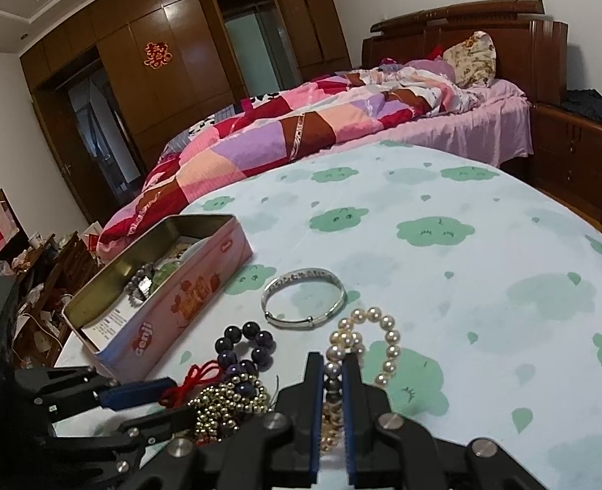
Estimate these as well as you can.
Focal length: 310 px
the spot at <559, 464> z distance from camera:
7.1 cm
lens-to-spot at <399, 404> distance:
14.2 cm
distance from the spot at <559, 284> to the spot at <158, 157>:
358.9 cm
depth reading for the spot at <559, 284>:
15.4 cm
